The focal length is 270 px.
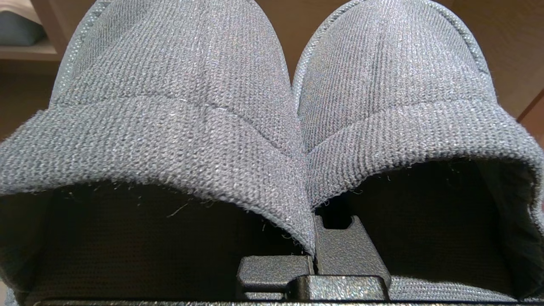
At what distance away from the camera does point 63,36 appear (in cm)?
58.3

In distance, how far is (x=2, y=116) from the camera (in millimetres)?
932

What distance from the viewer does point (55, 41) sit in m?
0.601

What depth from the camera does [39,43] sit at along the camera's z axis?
0.625 meters

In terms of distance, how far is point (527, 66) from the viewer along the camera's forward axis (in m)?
0.753

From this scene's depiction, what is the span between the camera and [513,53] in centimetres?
79.3

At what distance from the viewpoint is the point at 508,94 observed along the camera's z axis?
80.3 cm
